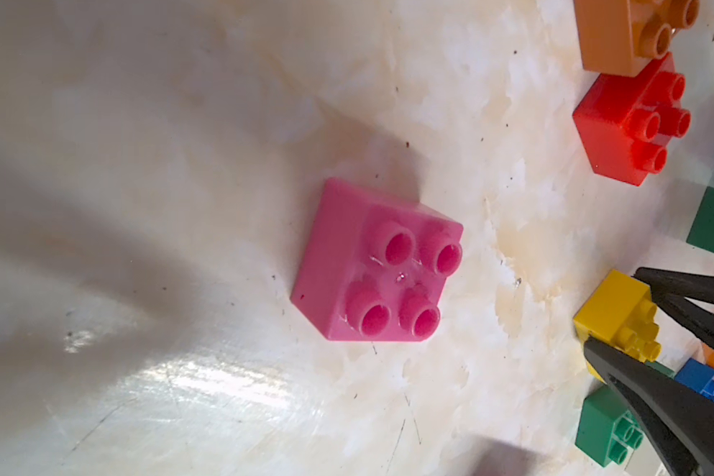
<question>Scanning the image from left to right, is the small pink brick located at (x=384, y=254) passed before the yellow brick located at (x=614, y=317)?</question>
<answer>yes</answer>
<question>If the robot shifts sideways to the camera's right, does it go toward or away from the yellow brick located at (x=614, y=317)?</question>
<answer>toward</answer>
